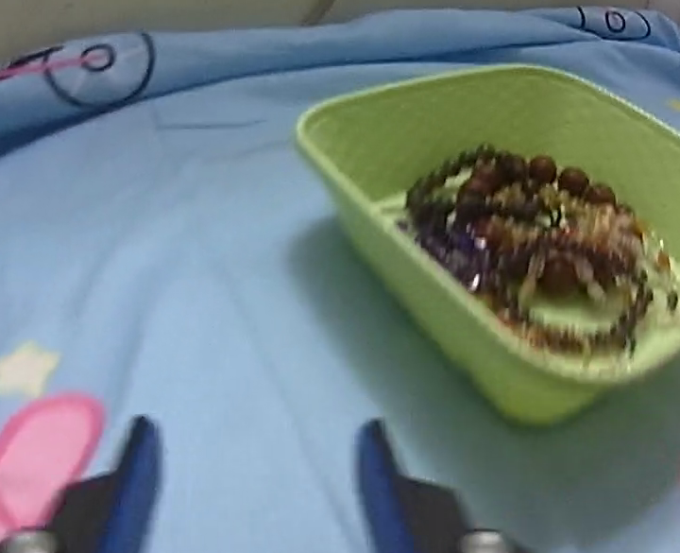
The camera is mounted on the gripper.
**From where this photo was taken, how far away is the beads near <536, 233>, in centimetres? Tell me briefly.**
The beads near <536, 233> has a depth from the camera of 23.3 centimetres.

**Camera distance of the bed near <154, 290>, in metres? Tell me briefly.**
The distance between the lens and the bed near <154, 290> is 0.231 metres.

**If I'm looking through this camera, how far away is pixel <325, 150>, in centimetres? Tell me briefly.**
The range from the camera to pixel <325, 150> is 24.9 centimetres.

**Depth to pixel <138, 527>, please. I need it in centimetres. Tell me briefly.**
Pixel <138, 527> appears at a camera distance of 8.8 centimetres.

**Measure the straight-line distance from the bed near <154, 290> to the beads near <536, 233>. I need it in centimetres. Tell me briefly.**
The real-world distance between the bed near <154, 290> and the beads near <536, 233> is approximately 16.0 centimetres.

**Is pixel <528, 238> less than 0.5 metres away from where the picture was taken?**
Yes

